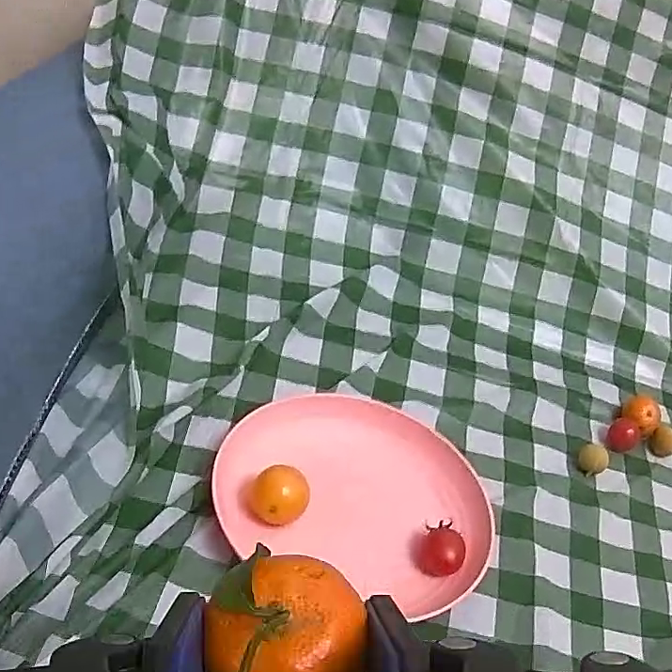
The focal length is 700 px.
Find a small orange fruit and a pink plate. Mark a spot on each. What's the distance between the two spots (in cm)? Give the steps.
Small orange fruit: at (279, 493), depth ≈ 44.7 cm
Pink plate: at (363, 486), depth ≈ 50.5 cm
Difference in the image plane ≈ 6.0 cm
Depth difference = 50.5 - 44.7 = 5.8 cm
Distance = √(difference in the image plane² + depth difference²) = √(6.0² + 5.8²) = 8.3 cm
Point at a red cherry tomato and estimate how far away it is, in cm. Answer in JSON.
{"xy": [442, 550], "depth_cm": 45.4}
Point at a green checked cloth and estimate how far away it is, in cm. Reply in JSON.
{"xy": [589, 188], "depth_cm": 67.3}
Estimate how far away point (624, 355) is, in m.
0.676
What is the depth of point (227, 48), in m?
0.623
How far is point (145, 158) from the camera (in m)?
0.545
